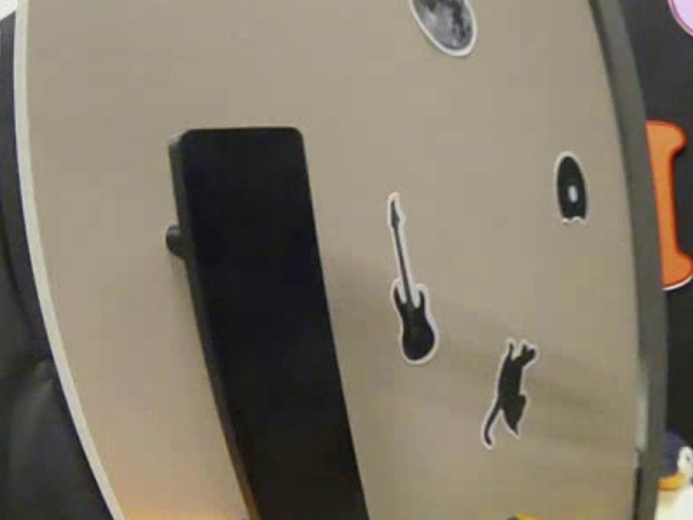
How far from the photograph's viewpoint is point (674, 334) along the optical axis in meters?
0.786

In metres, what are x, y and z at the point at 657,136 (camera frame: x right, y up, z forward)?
(0.473, 0.226, 0.772)

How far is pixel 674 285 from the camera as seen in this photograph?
0.781m

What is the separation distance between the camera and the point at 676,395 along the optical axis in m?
0.789

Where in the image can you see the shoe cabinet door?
(315, 63)

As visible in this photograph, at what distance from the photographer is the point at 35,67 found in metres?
0.105

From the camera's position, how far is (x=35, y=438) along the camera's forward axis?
0.957 meters

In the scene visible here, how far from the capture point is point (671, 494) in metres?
0.520

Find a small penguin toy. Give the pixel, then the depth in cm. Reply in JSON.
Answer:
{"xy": [686, 506], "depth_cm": 52.1}

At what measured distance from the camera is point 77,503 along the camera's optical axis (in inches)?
37.80

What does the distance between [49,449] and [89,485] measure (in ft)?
0.378

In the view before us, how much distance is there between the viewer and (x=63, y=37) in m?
0.109

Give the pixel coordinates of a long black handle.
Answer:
(271,377)

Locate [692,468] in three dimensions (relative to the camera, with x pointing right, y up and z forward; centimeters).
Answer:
(40.8, -28.0, 54.6)
